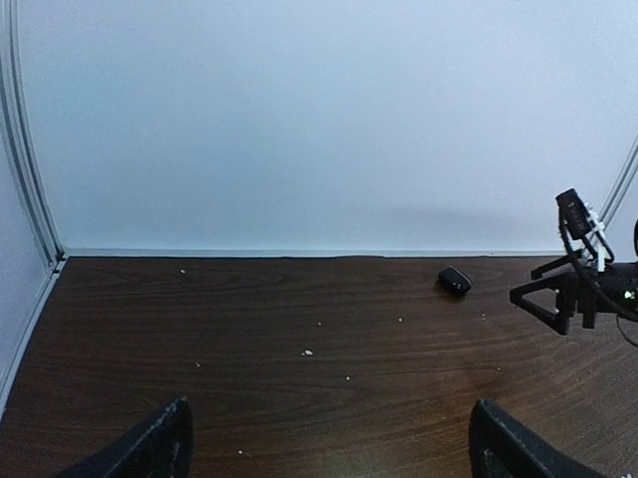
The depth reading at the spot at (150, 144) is 39.3 centimetres.
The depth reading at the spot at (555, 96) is 45.4 centimetres.
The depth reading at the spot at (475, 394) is 35.7 centimetres.
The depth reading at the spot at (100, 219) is 43.6 centimetres.
